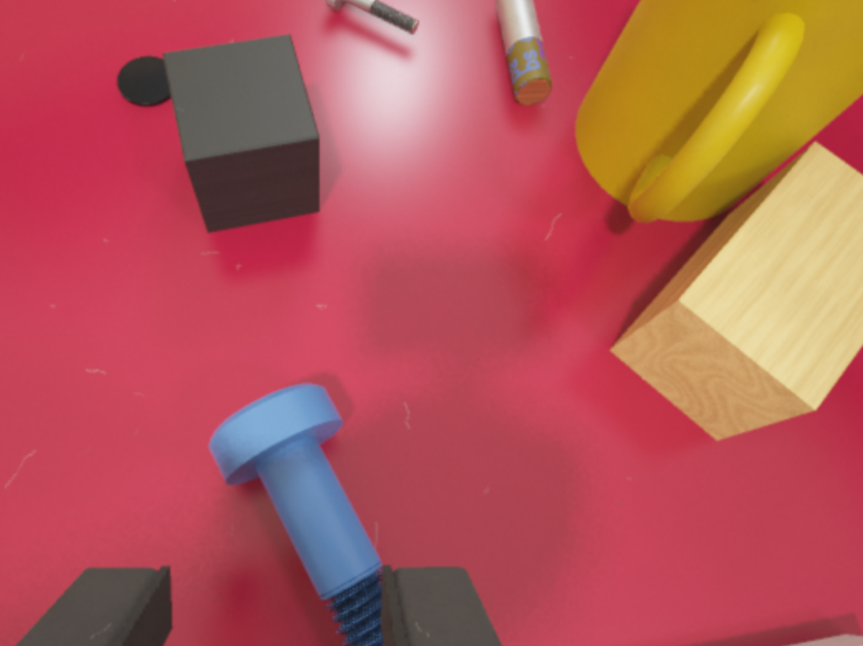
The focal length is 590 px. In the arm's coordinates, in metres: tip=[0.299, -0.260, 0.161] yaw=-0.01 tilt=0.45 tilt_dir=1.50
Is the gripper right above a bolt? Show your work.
Bolt: pixel (315, 519)
Spot straight below the gripper: (293, 582)
Offset right in the image ~ 0.007 m
Offset up in the image ~ 0.017 m
Image right, in the arm's axes = (cos(yaw), sin(yaw)) = (cos(-0.01), sin(-0.01)) = (1.000, -0.010)
Image up, in the arm's axes = (-sin(yaw), cos(yaw)) = (0.010, 1.000)
Move = offset right * image right + offset up * image up = 0.007 * (1.000, -0.010) + 0.017 * (0.010, 1.000) = (0.007, 0.017) m
Target = tip + move = (0.299, -0.260) + (0.007, 0.017) = (0.306, -0.243) m
Distance to move = sqrt(0.007**2 + 0.017**2) = 0.018 m
Lined up (within 0.02 m)? 0.018 < 0.02, so yes
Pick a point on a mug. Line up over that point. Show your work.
Mug: pixel (694, 68)
Spot straight below the gripper: (293, 582)
Offset right in the image ~ 0.116 m
Offset up in the image ~ 0.144 m
Image right, in the arm's axes = (cos(yaw), sin(yaw)) = (cos(-0.01), sin(-0.01)) = (1.000, -0.010)
Image up, in the arm's axes = (-sin(yaw), cos(yaw)) = (0.010, 1.000)
Move = offset right * image right + offset up * image up = 0.116 * (1.000, -0.010) + 0.144 * (0.010, 1.000) = (0.117, 0.143) m
Target = tip + move = (0.299, -0.260) + (0.117, 0.143) = (0.416, -0.117) m
Distance to move = sqrt(0.117**2 + 0.143**2) = 0.185 m
Lined up before moving (within 0.02 m)? 0.185 >= 0.02, so no
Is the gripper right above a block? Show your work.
Block: pixel (245, 131)
Spot straight below the gripper: (293, 582)
Offset right in the image ~ -0.016 m
Offset up in the image ~ 0.130 m
Image right, in the arm's axes = (cos(yaw), sin(yaw)) = (cos(-0.01), sin(-0.01)) = (1.000, -0.010)
Image up, in the arm's axes = (-sin(yaw), cos(yaw)) = (0.010, 1.000)
Move = offset right * image right + offset up * image up = -0.016 * (1.000, -0.010) + 0.130 * (0.010, 1.000) = (-0.015, 0.130) m
Target = tip + move = (0.299, -0.260) + (-0.015, 0.130) = (0.284, -0.130) m
Distance to move = sqrt((-0.015)**2 + 0.130**2) = 0.131 m
Lined up (within 0.02 m)? 0.131 >= 0.02, so no
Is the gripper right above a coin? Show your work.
Coin: pixel (144, 81)
Spot straight below the gripper: (293, 582)
Offset right in the image ~ -0.063 m
Offset up in the image ~ 0.184 m
Image right, in the arm's axes = (cos(yaw), sin(yaw)) = (cos(-0.01), sin(-0.01)) = (1.000, -0.010)
Image up, in the arm's axes = (-sin(yaw), cos(yaw)) = (0.010, 1.000)
Move = offset right * image right + offset up * image up = -0.063 * (1.000, -0.010) + 0.184 * (0.010, 1.000) = (-0.061, 0.185) m
Target = tip + move = (0.299, -0.260) + (-0.061, 0.185) = (0.238, -0.075) m
Distance to move = sqrt((-0.061)**2 + 0.185**2) = 0.195 m
Lined up (within 0.02 m)? 0.195 >= 0.02, so no
